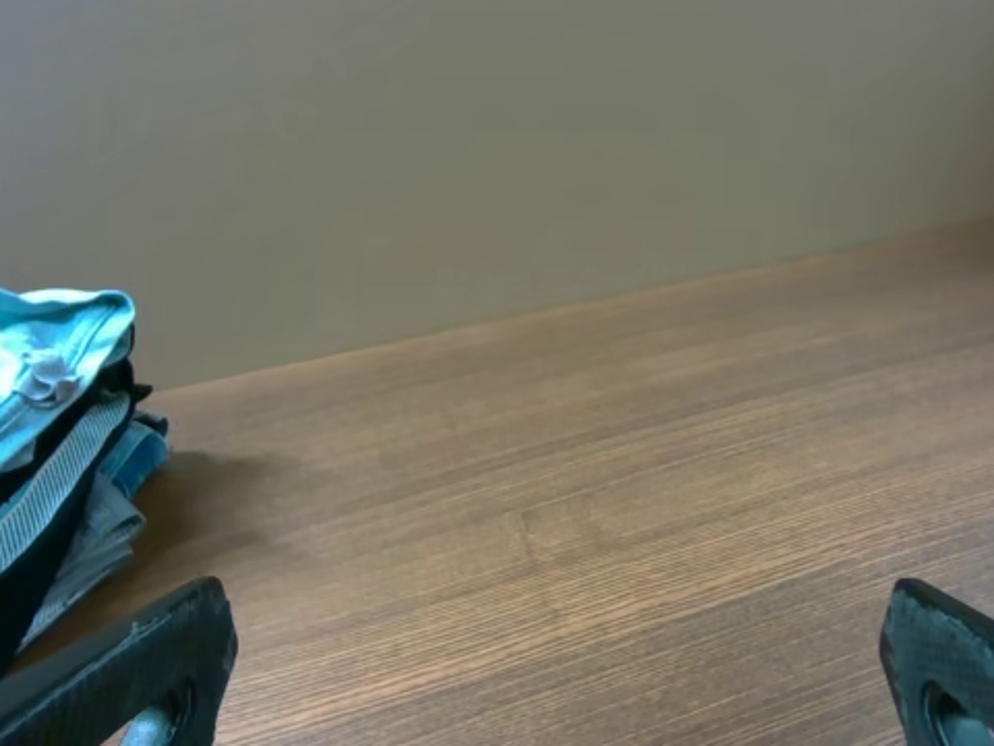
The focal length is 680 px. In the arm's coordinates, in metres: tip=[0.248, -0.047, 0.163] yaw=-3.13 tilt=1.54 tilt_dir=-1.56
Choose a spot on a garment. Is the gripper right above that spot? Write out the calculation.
Garment: at (5, 351)
Spot straight below the gripper: below the picture
Error right in the picture ≈ -0.270 m
Error up in the picture ≈ 0.215 m
Picture right, in the arm's axes = (cos(yaw), sin(yaw)) = (cos(-3.13), sin(-3.13)) = (-1.000, -0.012)
Picture up, in the arm's axes = (-sin(yaw), cos(yaw)) = (0.012, -1.000)
Move = error right × picture right + error up × picture up = -0.270 × (-1.000, -0.012) + 0.215 × (0.012, -1.000) = (0.273, -0.212) m
Goal = tip + move = (0.248, -0.047) + (0.273, -0.212) = (0.521, -0.259) m
Distance to move = √(0.273² + (-0.212)²) = 0.346 m
Lined up (within 0.02 m)? 0.346 ≥ 0.02, so no
